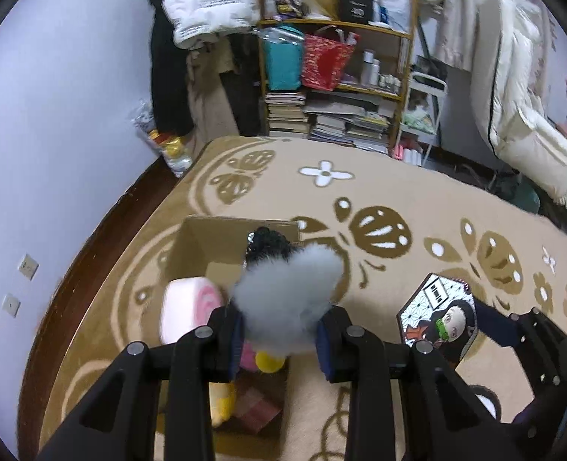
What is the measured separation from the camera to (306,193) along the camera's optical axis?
0.439 meters

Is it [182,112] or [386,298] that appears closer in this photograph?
[386,298]

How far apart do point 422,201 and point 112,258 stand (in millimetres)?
1258

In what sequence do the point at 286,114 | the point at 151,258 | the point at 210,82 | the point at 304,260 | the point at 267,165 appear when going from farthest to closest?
the point at 286,114, the point at 210,82, the point at 267,165, the point at 151,258, the point at 304,260

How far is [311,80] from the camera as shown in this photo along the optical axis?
2.828ft

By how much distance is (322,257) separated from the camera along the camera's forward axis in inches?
3.74

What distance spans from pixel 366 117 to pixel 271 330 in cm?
119.7

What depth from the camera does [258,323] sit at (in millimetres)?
87

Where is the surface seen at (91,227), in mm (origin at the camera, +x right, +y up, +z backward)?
(-949, 14, -848)

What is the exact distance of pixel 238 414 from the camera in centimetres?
19.7

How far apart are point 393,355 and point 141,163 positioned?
1.366m

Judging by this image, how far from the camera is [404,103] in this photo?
2.812 feet

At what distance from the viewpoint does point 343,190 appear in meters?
0.442

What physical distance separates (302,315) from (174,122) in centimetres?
112.3

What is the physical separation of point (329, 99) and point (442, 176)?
78.1 cm

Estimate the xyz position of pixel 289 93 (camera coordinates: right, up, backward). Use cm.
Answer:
(2.9, 65.5, -96.9)

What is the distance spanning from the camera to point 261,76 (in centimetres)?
93.2

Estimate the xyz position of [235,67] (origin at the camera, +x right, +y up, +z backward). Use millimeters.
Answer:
(-239, 819, -932)

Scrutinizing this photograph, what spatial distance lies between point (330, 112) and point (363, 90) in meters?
0.209

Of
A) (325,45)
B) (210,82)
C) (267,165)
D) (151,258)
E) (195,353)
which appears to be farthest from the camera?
(210,82)

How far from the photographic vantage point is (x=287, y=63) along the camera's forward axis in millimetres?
817

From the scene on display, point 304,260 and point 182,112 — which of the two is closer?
point 304,260
